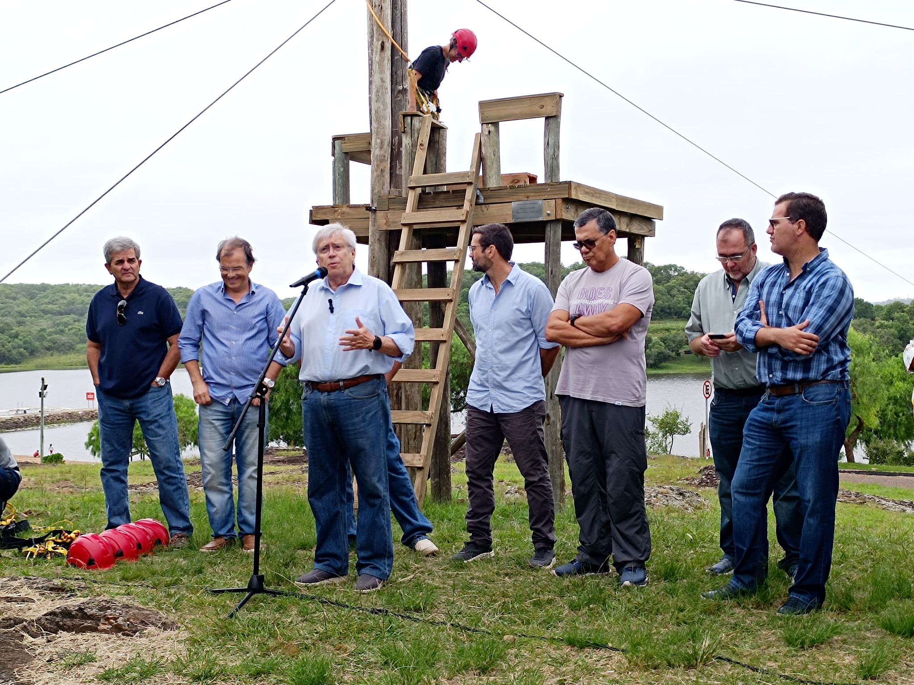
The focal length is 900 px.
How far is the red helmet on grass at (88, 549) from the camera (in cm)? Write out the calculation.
Opposite edges: (66, 560), (115, 560)
Real span across the line of sight: about 32.1 cm
Span in the image = 115 - 66 = 49 px
Distance from the camera = focal length * real span / span in the image = 900 * 32.1 / 49 = 589.6 cm
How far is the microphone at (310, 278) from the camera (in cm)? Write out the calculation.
Opposite edges: (291, 287), (325, 267)
Real span across the line of sight: about 21.6 cm
Span in the image = sqrt((325 - 291)^2 + (287 - 267)^2) = 39 px
Distance from the camera = focal length * real span / span in the image = 900 * 21.6 / 39 = 498.5 cm
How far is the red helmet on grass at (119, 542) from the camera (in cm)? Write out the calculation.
Opposite edges: (112, 529), (131, 561)
Real span across the line of sight: about 25.5 cm
Span in the image = sqrt((131 - 112)^2 + (561 - 529)^2) = 37 px
Distance from the camera = focal length * real span / span in the image = 900 * 25.5 / 37 = 620.3 cm
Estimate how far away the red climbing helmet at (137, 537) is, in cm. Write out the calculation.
Opposite edges: (125, 524), (152, 553)
Real span across the line of sight: about 27.5 cm
Span in the image = sqrt((152 - 125)^2 + (553 - 524)^2) = 40 px
Distance from the camera = focal length * real span / span in the image = 900 * 27.5 / 40 = 618.8 cm
